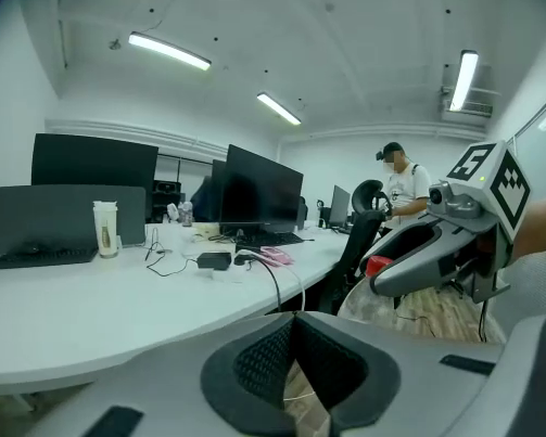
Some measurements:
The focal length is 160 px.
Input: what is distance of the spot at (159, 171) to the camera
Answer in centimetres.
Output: 288.6 centimetres
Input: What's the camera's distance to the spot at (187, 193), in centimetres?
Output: 337.4 centimetres
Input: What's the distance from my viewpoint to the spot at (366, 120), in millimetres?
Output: 3049 millimetres
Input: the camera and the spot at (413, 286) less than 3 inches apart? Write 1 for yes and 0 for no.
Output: 0
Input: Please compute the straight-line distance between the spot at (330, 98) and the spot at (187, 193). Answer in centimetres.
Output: 357.4 centimetres
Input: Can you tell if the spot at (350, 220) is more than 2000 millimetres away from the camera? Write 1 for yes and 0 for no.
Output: 1
